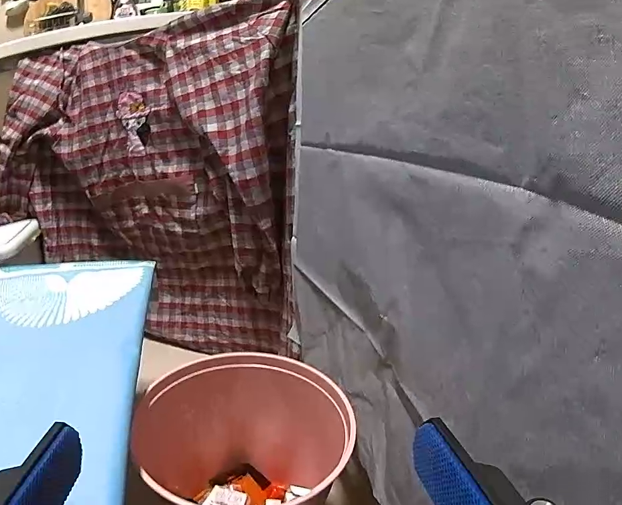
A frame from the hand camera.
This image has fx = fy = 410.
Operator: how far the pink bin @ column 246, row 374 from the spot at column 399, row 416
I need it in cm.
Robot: Approximately 23.3 cm.
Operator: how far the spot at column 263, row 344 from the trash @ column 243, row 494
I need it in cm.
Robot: Approximately 43.5 cm.
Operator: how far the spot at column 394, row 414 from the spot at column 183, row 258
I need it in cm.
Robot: Approximately 67.0 cm.
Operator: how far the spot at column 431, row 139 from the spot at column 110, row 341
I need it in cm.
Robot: Approximately 41.1 cm.
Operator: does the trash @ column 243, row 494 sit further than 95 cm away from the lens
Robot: No.
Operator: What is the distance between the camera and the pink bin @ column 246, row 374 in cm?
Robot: Approximately 51.8 cm.
